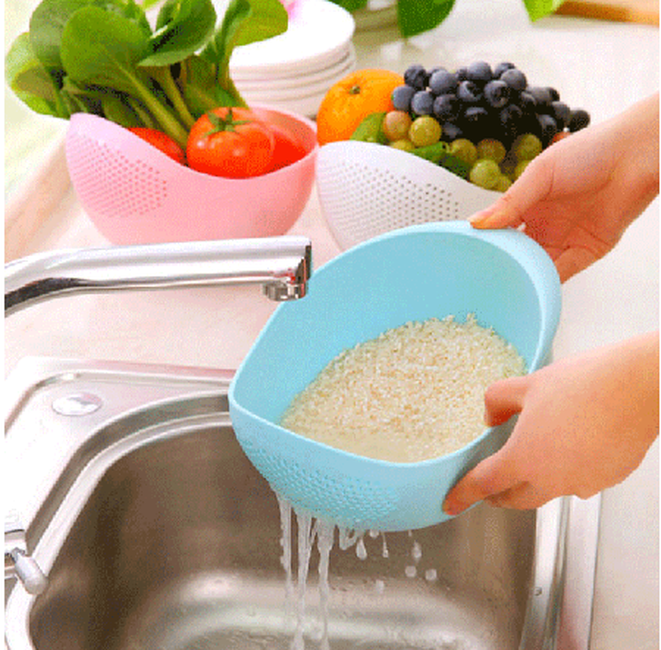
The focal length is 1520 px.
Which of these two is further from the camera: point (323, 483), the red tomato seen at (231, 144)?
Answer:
The red tomato seen at (231, 144).
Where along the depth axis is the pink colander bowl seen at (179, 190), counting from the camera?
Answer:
1.27 metres.
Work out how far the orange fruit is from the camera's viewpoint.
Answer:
1.33 metres.
